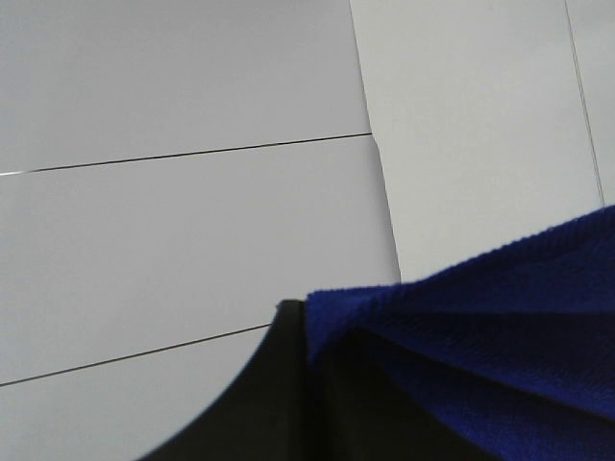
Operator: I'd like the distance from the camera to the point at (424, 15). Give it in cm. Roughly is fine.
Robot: Approximately 88 centimeters.
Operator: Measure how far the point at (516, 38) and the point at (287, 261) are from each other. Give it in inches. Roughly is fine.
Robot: ~25 inches
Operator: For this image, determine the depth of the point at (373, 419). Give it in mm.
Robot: The depth is 69 millimeters.
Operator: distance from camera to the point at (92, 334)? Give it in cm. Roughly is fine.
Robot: I'd estimate 96 centimeters.
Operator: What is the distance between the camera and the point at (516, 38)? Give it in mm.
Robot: Somewhere near 675 millimeters.
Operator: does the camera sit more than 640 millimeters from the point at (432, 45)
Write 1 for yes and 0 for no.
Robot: 1
